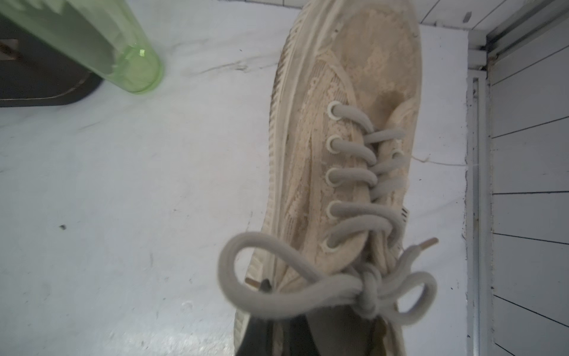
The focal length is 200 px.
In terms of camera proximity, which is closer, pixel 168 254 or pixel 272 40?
pixel 168 254

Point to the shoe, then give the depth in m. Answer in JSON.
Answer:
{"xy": [363, 92], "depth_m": 0.113}

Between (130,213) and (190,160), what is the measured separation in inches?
3.50

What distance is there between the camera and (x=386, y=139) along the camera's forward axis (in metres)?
0.106

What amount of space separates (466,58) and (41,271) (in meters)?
0.590

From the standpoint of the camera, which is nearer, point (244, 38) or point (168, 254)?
point (168, 254)

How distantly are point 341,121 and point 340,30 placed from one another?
46mm

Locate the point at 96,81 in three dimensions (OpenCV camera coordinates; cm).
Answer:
(-22.2, -11.0, 24.4)

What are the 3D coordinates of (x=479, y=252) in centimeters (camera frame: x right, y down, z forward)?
(28.7, 9.8, 28.1)

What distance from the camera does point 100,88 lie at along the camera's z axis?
0.818 ft

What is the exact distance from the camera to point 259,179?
245 millimetres

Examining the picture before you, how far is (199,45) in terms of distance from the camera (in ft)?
0.855

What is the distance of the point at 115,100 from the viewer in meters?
0.249

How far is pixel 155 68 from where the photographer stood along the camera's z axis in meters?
0.244

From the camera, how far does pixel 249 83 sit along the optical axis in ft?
0.848

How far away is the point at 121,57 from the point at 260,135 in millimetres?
158

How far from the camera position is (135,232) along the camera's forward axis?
232 millimetres

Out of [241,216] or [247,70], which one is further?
[247,70]
